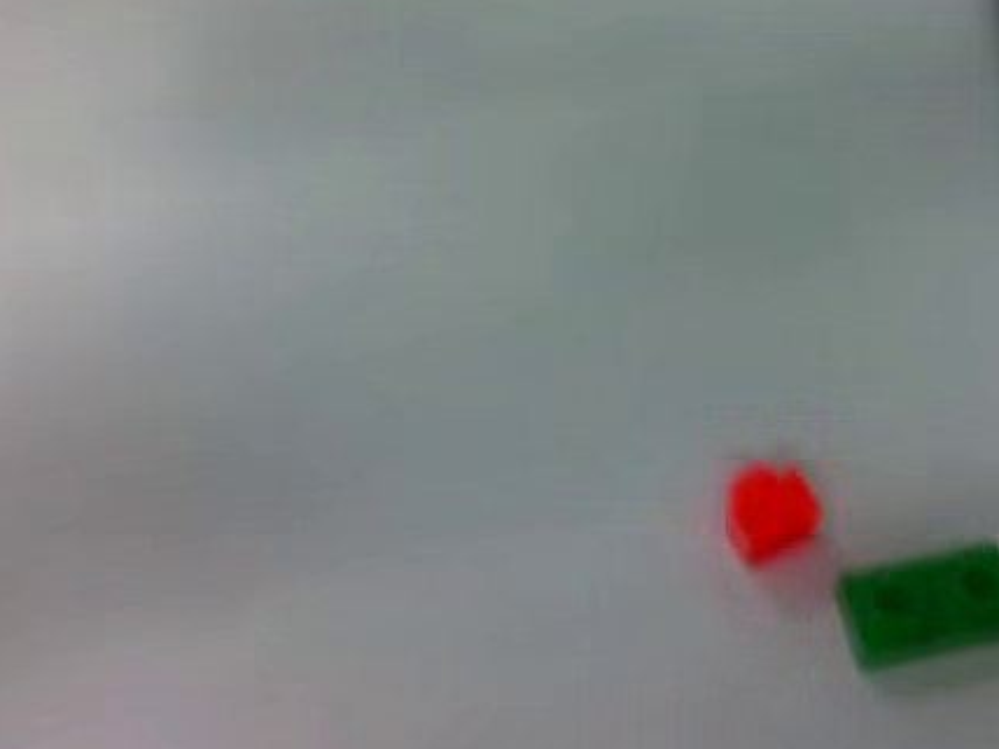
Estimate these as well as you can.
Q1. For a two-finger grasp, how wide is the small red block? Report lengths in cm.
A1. 1.8 centimetres

